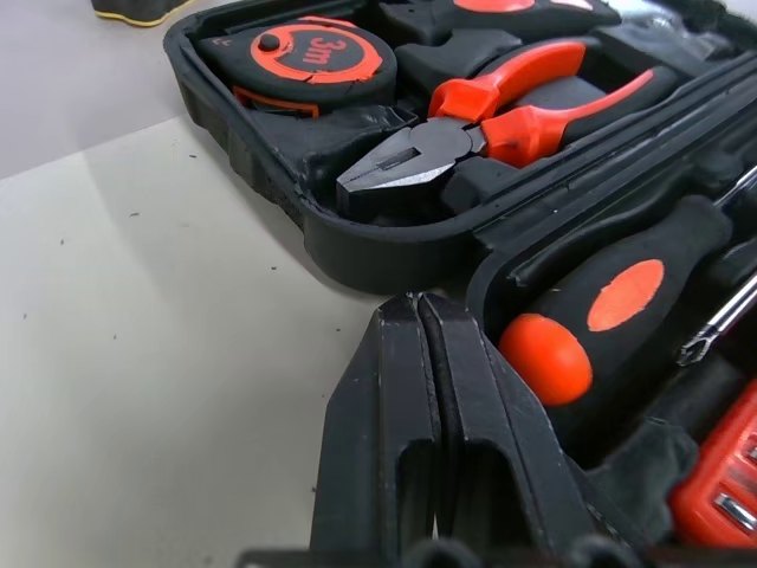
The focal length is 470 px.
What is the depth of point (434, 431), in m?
0.06
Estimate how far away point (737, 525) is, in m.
0.08
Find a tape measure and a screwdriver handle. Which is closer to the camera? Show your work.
Tape measure: at (310, 56), depth: about 15.1 cm
Screwdriver handle: at (591, 321), depth: about 9.9 cm
Compare the depths: 9.9 < 15.1
Closer: screwdriver handle
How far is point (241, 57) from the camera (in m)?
0.15
